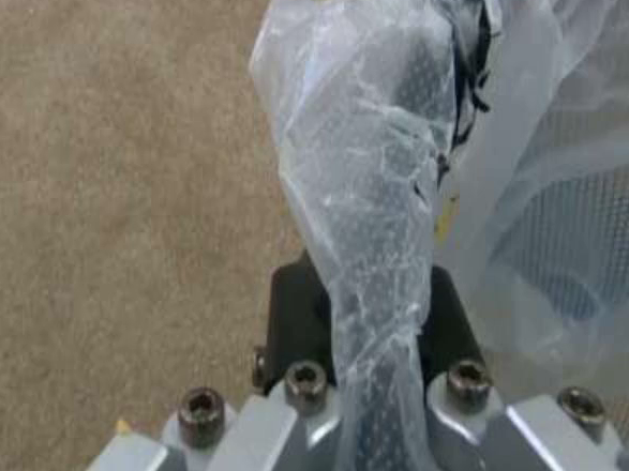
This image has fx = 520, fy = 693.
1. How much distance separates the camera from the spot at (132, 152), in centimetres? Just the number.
45.7
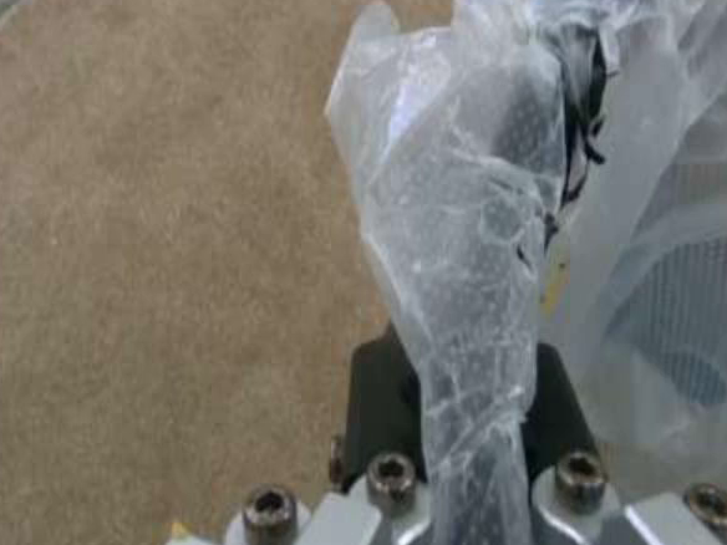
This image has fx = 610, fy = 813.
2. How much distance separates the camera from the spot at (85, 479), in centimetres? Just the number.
38.8
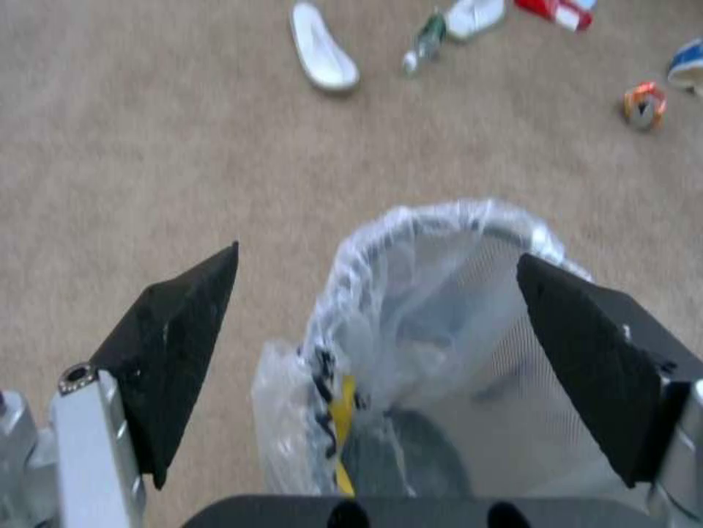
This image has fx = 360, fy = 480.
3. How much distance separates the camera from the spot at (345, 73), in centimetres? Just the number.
71.6
